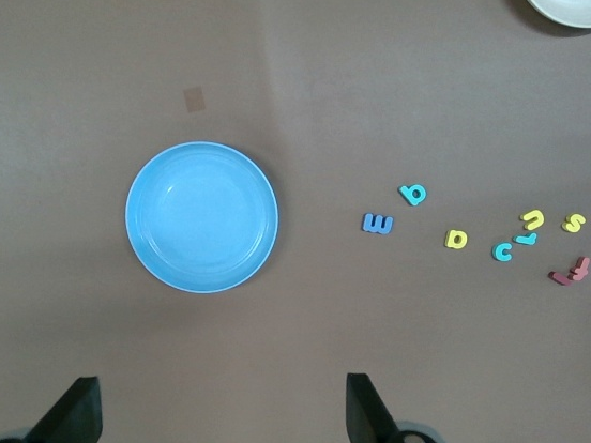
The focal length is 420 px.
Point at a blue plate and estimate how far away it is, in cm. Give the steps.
Position in the image: (203, 216)
Opposite edges: (147, 162), (256, 271)
Apparent size = √((256 − 147)² + (271 − 162)²) = 154 px
Real size ≈ 19.9 cm
Depth = focal length × real size ÷ apparent size = 420 × 19.9 ÷ 154 = 54.3 cm
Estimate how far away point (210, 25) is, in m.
0.523
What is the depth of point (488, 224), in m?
0.552
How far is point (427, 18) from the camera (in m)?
0.515
